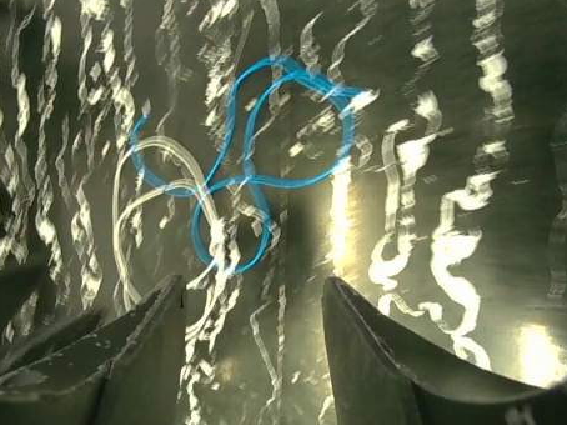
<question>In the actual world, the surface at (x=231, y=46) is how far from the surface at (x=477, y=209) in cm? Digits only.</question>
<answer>20.4</answer>
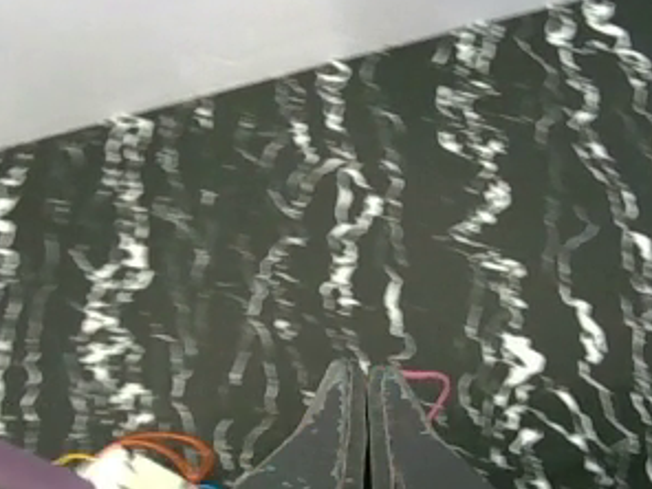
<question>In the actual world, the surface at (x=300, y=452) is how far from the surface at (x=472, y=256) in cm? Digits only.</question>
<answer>59.8</answer>
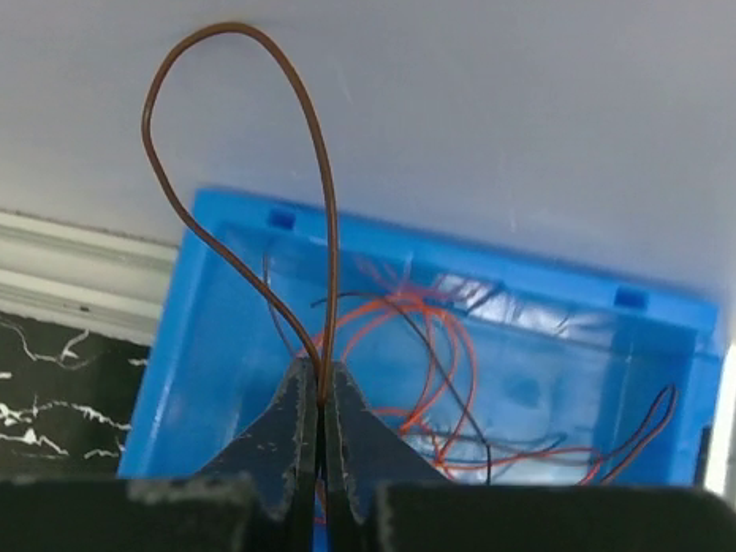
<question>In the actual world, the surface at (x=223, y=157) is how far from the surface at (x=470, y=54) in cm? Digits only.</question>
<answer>10.8</answer>
